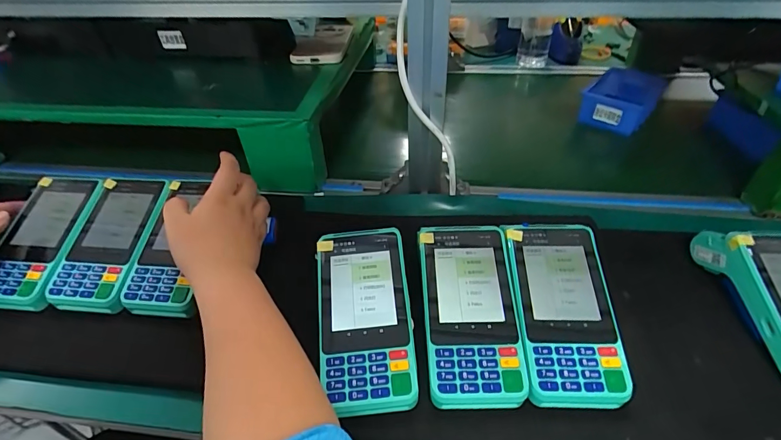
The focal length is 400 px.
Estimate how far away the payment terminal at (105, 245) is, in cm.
41.3
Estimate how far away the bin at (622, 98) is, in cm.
63.7
